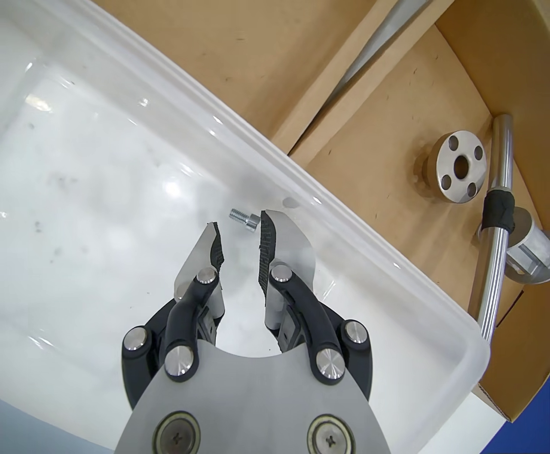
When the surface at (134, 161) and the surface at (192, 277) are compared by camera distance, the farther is the surface at (134, 161).
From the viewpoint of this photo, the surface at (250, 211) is 16 cm away.
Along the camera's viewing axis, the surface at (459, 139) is 15 cm out.
